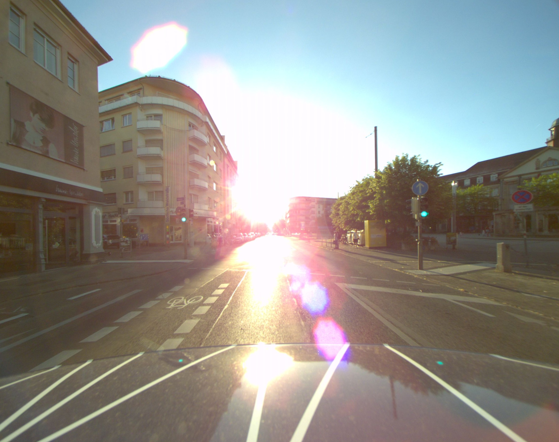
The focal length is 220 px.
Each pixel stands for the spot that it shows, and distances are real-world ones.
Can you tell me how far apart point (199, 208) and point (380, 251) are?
2147 centimetres

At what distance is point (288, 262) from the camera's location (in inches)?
473

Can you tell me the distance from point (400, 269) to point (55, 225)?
1963cm

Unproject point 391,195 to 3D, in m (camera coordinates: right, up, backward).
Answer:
(8.65, 1.93, -17.45)

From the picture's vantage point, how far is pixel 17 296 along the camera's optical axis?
19.2 feet

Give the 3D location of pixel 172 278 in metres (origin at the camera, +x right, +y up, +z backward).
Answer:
(-4.25, -2.27, -8.44)

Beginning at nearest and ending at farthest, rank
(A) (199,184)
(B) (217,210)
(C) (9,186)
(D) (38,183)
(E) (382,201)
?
(C) (9,186) → (D) (38,183) → (E) (382,201) → (A) (199,184) → (B) (217,210)

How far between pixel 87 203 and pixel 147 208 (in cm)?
1423

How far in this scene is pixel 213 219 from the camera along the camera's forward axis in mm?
33826

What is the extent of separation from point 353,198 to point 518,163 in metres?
86.2

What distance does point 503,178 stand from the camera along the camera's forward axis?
73.0 metres

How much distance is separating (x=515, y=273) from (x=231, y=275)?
427 inches

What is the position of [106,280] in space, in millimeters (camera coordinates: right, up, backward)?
(-6410, -2209, -7801)

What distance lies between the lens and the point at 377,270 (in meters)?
10.4

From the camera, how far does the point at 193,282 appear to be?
7.52 m

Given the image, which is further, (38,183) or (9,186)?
(38,183)

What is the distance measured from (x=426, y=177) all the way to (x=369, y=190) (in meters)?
4.43

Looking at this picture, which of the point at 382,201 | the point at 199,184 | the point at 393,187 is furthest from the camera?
the point at 199,184

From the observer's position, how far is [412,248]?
16.5 metres

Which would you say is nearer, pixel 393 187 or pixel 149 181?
pixel 393 187

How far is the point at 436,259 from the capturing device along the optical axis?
12.5 metres

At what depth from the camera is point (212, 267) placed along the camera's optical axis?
1072 cm

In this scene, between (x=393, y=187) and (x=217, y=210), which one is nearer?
(x=393, y=187)
